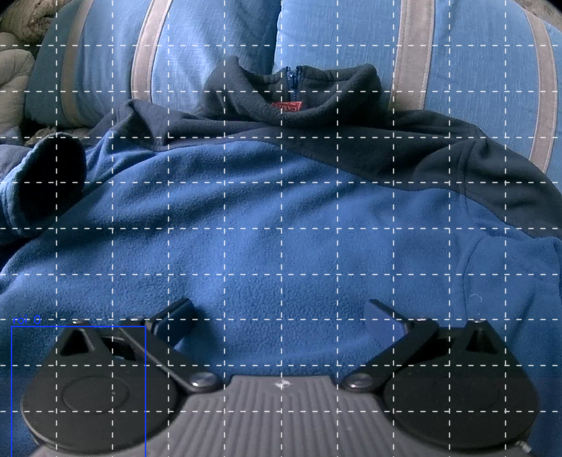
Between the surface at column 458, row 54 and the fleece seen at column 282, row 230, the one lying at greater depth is the surface at column 458, row 54.
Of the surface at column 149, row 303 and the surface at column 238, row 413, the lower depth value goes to the surface at column 238, row 413.
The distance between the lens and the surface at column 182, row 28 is 287 mm.
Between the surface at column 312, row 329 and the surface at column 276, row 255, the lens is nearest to the surface at column 312, row 329.
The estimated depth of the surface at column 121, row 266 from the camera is 144 mm.
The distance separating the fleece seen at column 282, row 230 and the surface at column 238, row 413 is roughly 138 mm.
